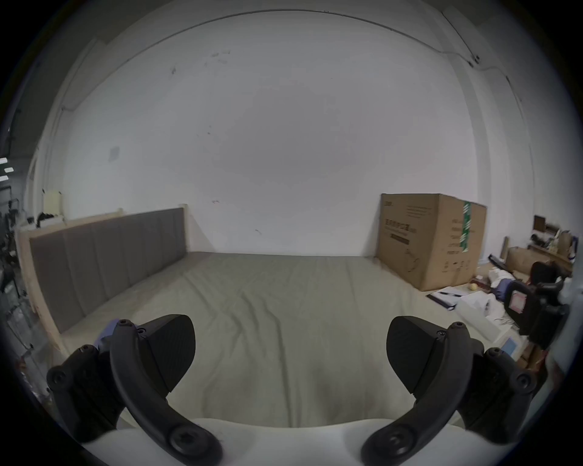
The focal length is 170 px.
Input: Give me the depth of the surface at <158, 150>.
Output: 108.7 cm.
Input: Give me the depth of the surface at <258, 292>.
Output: 71.5 cm.
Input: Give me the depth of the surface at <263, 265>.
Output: 103.6 cm.
